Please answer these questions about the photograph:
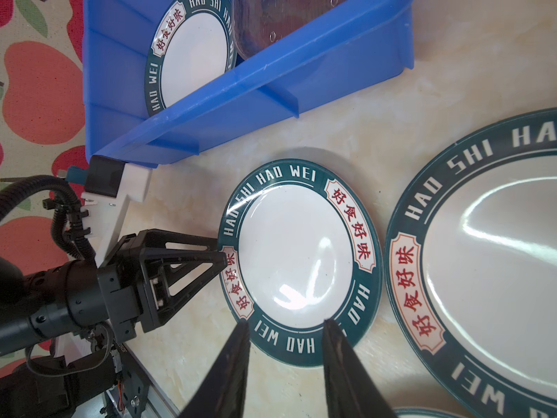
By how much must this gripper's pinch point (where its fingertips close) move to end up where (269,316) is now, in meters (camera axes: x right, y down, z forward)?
(-0.010, 0.057, 0.152)

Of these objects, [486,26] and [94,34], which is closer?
[486,26]

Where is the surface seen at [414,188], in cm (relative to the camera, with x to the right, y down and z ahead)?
(9.8, -1.4, 16.5)

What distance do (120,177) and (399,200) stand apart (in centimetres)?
24.0

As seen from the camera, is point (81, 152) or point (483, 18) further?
point (81, 152)

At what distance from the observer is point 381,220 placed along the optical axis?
19.3 centimetres

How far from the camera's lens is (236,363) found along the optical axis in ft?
0.261

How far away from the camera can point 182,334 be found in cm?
34.4

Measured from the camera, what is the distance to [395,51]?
15.0cm

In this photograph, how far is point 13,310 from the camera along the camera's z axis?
19.2cm

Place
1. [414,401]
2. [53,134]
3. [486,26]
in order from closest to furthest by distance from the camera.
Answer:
1. [486,26]
2. [414,401]
3. [53,134]

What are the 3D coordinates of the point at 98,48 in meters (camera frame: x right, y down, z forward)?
(-0.236, -0.197, 0.306)

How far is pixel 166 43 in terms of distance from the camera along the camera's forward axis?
1.094ft

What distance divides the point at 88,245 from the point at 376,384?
27.4cm

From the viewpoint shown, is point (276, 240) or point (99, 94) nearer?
point (276, 240)

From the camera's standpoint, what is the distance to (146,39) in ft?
1.156

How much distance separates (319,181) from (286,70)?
0.313 feet

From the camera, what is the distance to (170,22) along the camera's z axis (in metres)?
0.322

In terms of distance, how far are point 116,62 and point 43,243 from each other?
0.486 meters

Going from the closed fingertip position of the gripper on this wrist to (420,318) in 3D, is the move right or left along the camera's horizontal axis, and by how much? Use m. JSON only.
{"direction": "right", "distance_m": 0.100}

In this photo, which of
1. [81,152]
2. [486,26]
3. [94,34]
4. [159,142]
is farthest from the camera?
[81,152]

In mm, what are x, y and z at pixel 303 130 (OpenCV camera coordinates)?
(26, -75, 233)

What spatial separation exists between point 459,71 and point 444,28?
1.35 inches

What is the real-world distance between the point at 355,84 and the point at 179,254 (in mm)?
211

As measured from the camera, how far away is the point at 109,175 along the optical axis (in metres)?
0.207

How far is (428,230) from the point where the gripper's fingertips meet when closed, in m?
0.133

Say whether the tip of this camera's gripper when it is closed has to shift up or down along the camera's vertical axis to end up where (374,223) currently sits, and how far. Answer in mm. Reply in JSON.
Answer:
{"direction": "up", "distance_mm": 36}
